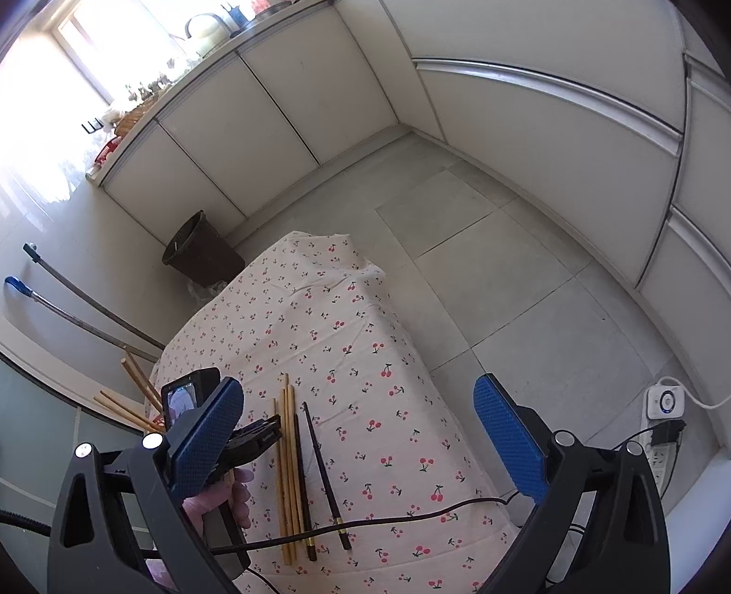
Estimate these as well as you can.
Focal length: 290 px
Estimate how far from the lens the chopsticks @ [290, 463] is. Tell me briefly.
Looks like 30.8 cm.
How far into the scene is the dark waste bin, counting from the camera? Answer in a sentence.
That's 94.8 cm.
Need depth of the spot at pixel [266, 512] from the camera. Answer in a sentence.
The depth is 28.1 cm.
